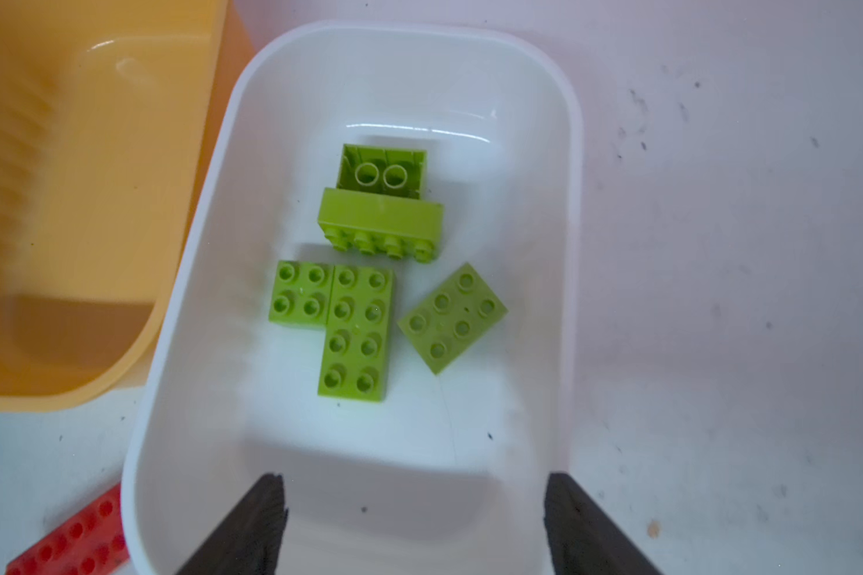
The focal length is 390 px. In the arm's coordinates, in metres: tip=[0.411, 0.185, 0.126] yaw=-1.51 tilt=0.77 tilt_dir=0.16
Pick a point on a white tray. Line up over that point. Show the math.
White tray: at (417, 476)
Going straight down, the gripper lands at: (424, 444)
Offset right in the picture ≈ -0.004 m
Offset up in the picture ≈ -0.015 m
Picture right, in the arm's axes = (cos(yaw), sin(yaw)) = (cos(-1.51), sin(-1.51)) = (0.061, -0.998)
Picture up, in the arm's axes = (-sin(yaw), cos(yaw)) = (0.998, 0.061)
Move = offset right × picture right + offset up × picture up = -0.004 × (0.061, -0.998) + (-0.015) × (0.998, 0.061) = (-0.015, 0.003) m
Target = tip + move = (0.411, 0.185) + (-0.015, 0.003) = (0.396, 0.188) m
Length of the move = √((-0.015)² + 0.003²) = 0.015 m
Lined up already (within 0.02 m)? 0.015 < 0.02, so yes
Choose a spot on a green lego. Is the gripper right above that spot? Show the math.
Green lego: at (459, 311)
Going straight down, the gripper lands at: (424, 444)
Offset right in the picture ≈ 0.020 m
Offset up in the picture ≈ 0.060 m
Picture right, in the arm's axes = (cos(yaw), sin(yaw)) = (cos(-1.51), sin(-1.51)) = (0.061, -0.998)
Picture up, in the arm's axes = (-sin(yaw), cos(yaw)) = (0.998, 0.061)
Move = offset right × picture right + offset up × picture up = 0.020 × (0.061, -0.998) + 0.060 × (0.998, 0.061) = (0.061, -0.016) m
Target = tip + move = (0.411, 0.185) + (0.061, -0.016) = (0.472, 0.169) m
Length of the move = √(0.061² + (-0.016)²) = 0.063 m
Lined up (within 0.02 m)? 0.063 ≥ 0.02, so no
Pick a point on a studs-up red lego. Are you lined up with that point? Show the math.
Studs-up red lego: at (53, 573)
Going straight down, the gripper lands at: (424, 444)
Offset right in the picture ≈ -0.176 m
Offset up in the picture ≈ -0.053 m
Picture right, in the arm's axes = (cos(yaw), sin(yaw)) = (cos(-1.51), sin(-1.51)) = (0.061, -0.998)
Picture up, in the arm's axes = (-sin(yaw), cos(yaw)) = (0.998, 0.061)
Move = offset right × picture right + offset up × picture up = -0.176 × (0.061, -0.998) + (-0.053) × (0.998, 0.061) = (-0.064, 0.172) m
Target = tip + move = (0.411, 0.185) + (-0.064, 0.172) = (0.347, 0.357) m
Length of the move = √((-0.064)² + 0.172²) = 0.184 m
Lined up (within 0.02 m)? 0.184 ≥ 0.02, so no
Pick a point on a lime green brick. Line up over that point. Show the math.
Lime green brick: at (386, 224)
Going straight down, the gripper lands at: (424, 444)
Offset right in the picture ≈ -0.016 m
Offset up in the picture ≈ 0.100 m
Picture right, in the arm's axes = (cos(yaw), sin(yaw)) = (cos(-1.51), sin(-1.51)) = (0.061, -0.998)
Picture up, in the arm's axes = (-sin(yaw), cos(yaw)) = (0.998, 0.061)
Move = offset right × picture right + offset up × picture up = -0.016 × (0.061, -0.998) + 0.100 × (0.998, 0.061) = (0.099, 0.022) m
Target = tip + move = (0.411, 0.185) + (0.099, 0.022) = (0.510, 0.207) m
Length of the move = √(0.099² + 0.022²) = 0.101 m
Lined up already (within 0.02 m)? 0.101 ≥ 0.02, so no
